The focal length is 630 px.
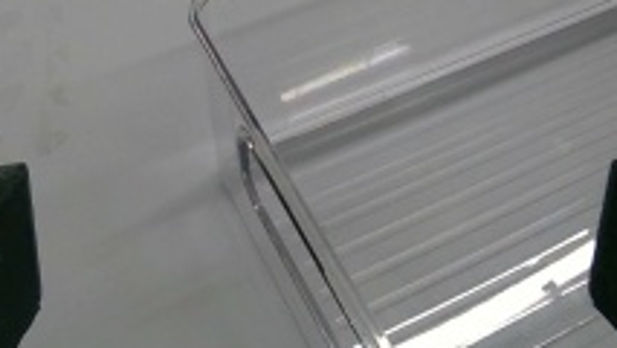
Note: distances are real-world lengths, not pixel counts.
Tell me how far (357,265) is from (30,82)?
0.481 ft

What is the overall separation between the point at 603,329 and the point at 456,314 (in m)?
0.04

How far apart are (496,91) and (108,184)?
150 mm

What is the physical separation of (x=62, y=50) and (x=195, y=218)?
0.327 feet

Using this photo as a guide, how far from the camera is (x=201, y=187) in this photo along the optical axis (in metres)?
0.22

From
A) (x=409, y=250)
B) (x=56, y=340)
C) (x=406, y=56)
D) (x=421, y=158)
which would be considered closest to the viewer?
(x=56, y=340)

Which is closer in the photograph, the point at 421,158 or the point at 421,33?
the point at 421,158

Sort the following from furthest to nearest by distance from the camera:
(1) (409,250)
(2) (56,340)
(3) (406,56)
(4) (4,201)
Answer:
(3) (406,56) > (1) (409,250) > (2) (56,340) > (4) (4,201)

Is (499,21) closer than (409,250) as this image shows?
No

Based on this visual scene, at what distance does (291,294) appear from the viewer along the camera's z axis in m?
0.20

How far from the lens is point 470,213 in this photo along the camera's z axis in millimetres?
218

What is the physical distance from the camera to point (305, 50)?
0.26 metres

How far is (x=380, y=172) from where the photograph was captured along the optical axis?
0.22 m

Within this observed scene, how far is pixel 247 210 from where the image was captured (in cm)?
21.4

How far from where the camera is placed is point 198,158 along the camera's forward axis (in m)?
0.23

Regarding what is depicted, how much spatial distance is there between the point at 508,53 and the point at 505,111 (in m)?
0.03

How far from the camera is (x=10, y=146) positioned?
0.731ft

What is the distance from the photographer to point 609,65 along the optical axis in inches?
10.13

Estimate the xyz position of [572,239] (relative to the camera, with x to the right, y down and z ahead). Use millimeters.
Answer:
(85, 21, 214)

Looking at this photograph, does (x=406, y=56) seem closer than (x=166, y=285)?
No

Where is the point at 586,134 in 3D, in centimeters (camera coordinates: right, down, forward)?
(10.0, -1.4, 23.8)

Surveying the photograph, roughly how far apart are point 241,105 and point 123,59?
12.7cm

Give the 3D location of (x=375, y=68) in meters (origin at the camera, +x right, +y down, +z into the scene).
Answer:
(0.026, -0.042, 0.251)
